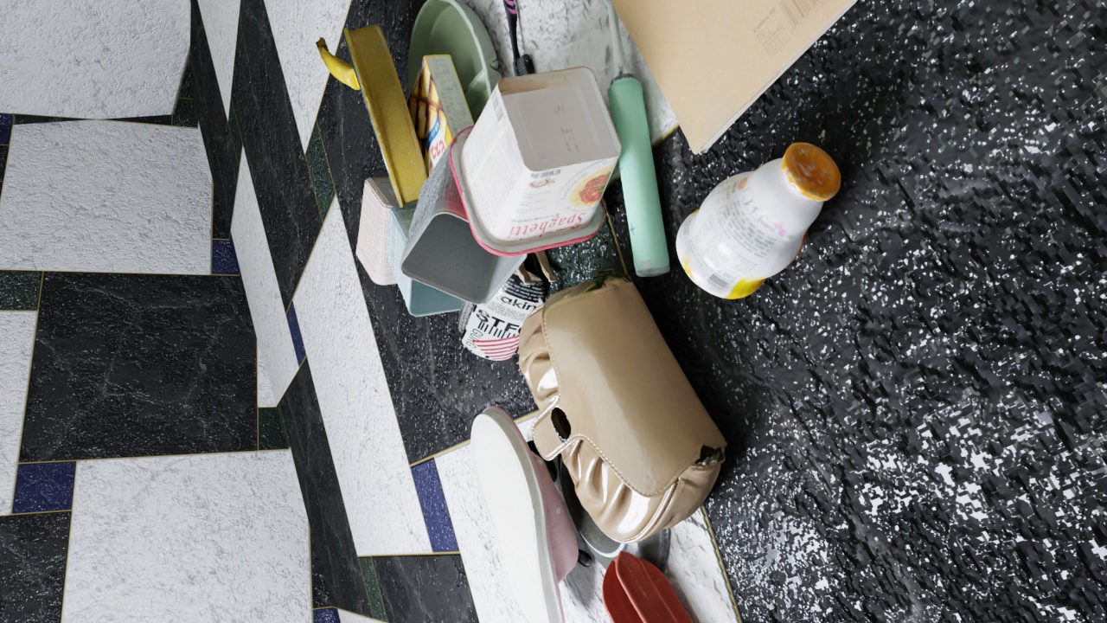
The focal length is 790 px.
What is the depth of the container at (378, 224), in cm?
100.6
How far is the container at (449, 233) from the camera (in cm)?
72.2
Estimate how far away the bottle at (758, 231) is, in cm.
46.5
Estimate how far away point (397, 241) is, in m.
0.878
